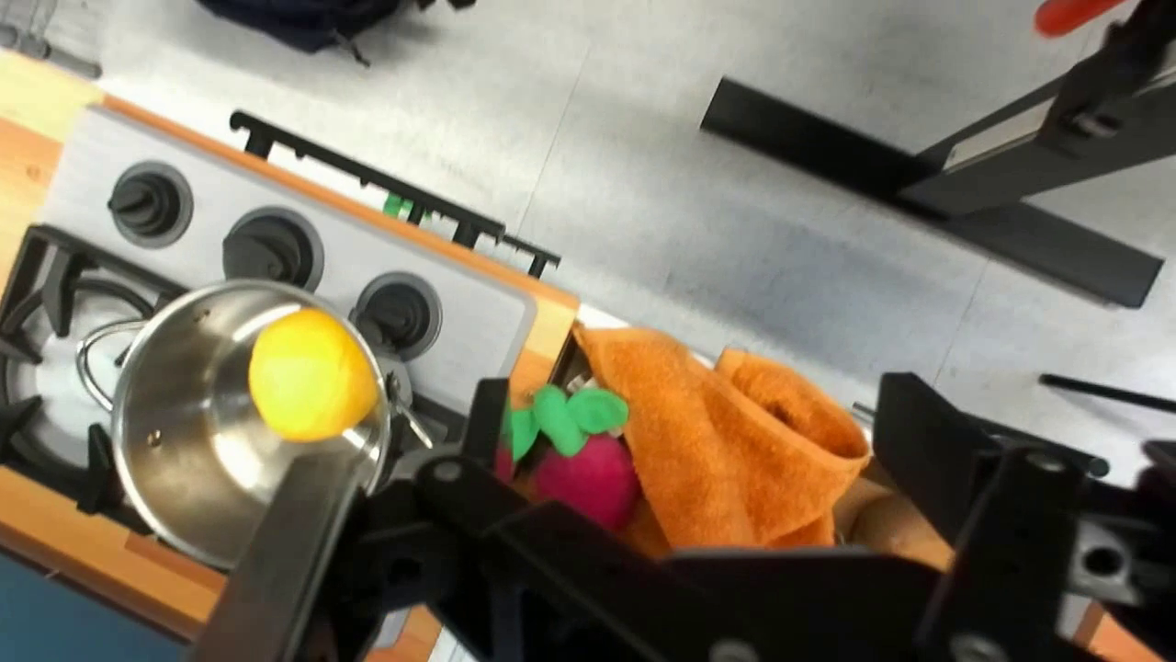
**Question:** On a slide of this picture viewed from its reverse side, which way from the yellow ball at [312, 380] is the purple plushy at [590, 479], right or left?
**Answer:** left

**Question:** If tape were laid horizontally from the left edge of the picture, which would it reach using less tape, the purple plushy at [590, 479] or the yellow ball at [312, 380]?
**Answer:** the yellow ball

